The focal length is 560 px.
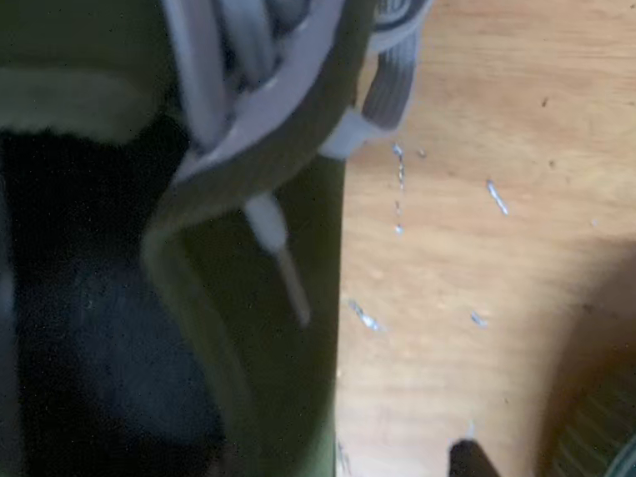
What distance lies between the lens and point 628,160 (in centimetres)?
16.4

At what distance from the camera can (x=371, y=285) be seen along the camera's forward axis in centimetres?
16.4

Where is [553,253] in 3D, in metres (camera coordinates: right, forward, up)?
(0.069, 0.167, -0.003)

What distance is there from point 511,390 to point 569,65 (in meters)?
0.091

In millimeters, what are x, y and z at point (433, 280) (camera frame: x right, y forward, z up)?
(34, 165, -10)

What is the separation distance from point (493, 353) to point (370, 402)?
38 mm

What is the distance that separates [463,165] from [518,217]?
2.2cm

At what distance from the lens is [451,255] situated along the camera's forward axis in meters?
0.165

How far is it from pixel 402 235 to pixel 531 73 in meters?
0.058

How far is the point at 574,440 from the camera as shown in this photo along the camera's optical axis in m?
0.167

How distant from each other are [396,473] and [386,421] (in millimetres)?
15

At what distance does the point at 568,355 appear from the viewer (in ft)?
0.565

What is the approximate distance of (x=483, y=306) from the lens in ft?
0.551

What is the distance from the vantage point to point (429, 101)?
0.157m

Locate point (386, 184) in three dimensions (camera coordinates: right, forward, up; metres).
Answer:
(0.020, 0.160, 0.015)

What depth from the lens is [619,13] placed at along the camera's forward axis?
0.157 metres

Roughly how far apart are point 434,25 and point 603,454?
4.55 inches

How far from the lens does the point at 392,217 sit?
0.530ft
